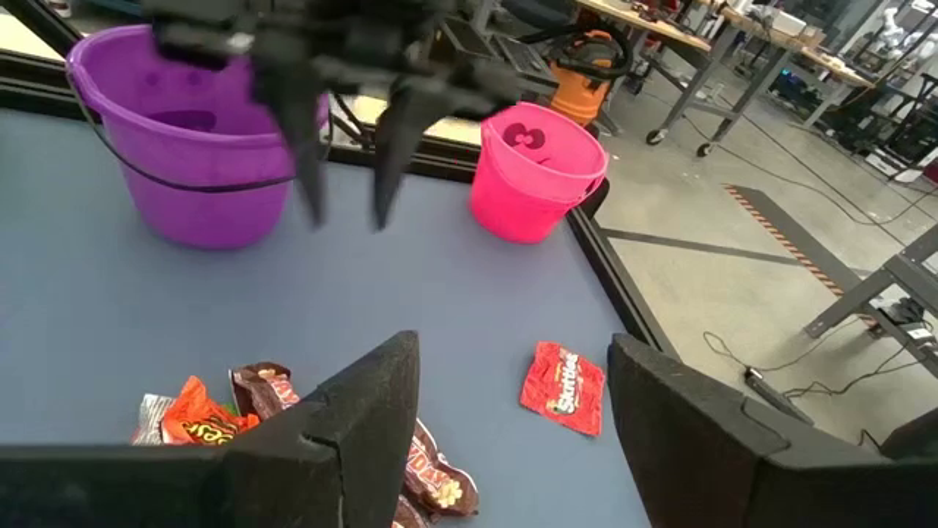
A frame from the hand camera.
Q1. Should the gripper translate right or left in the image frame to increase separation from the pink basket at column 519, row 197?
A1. left

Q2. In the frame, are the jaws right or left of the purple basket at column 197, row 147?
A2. right

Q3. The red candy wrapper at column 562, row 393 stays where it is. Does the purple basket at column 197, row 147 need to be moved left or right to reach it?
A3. right

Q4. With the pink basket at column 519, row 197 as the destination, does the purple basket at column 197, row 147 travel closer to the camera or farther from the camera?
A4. farther

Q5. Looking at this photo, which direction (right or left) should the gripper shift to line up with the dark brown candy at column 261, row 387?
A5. left

